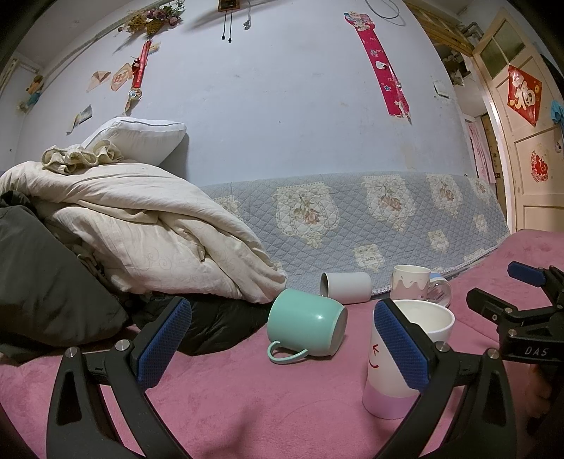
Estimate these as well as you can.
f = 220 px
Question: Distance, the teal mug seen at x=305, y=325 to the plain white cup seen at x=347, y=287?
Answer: Close to 0.230 metres.

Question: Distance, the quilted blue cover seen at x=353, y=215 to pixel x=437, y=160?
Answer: Close to 0.561 metres.

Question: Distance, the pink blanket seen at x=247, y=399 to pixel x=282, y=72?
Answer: Close to 1.004 metres.

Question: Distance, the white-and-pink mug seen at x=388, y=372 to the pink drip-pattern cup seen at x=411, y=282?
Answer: Close to 0.277 metres.

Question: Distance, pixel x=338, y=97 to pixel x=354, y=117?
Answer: Close to 0.103 metres.

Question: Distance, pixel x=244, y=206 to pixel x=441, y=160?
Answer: Close to 0.890 metres.

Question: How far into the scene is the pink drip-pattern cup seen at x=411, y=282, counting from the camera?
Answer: That's 0.352 metres.

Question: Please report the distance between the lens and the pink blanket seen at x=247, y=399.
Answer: 0.183 metres.

